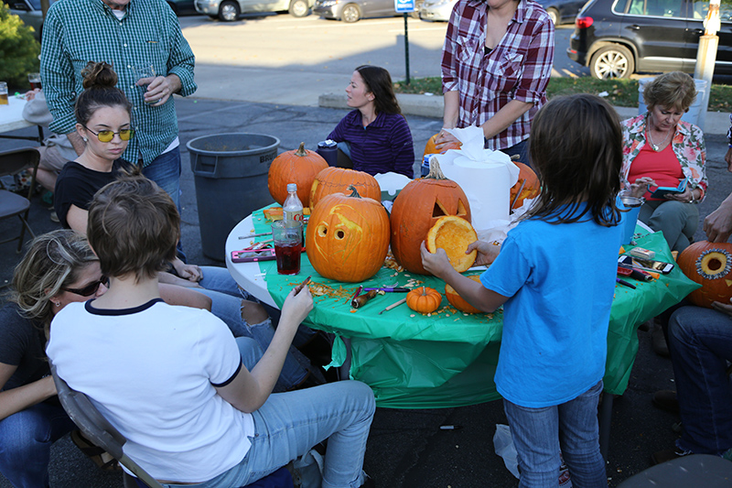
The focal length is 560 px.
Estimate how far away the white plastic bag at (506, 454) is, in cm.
265.0
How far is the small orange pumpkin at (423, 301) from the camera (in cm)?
206.1
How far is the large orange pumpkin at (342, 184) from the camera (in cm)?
272.3
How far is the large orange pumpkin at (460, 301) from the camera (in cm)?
206.6
